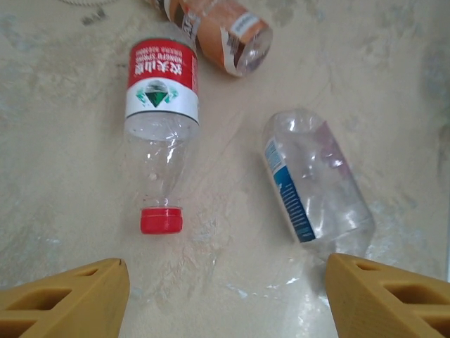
Which of the two, the orange label at (x=219, y=29) or the blue label at (x=292, y=201), is closer to the fingers of the gripper?
blue label

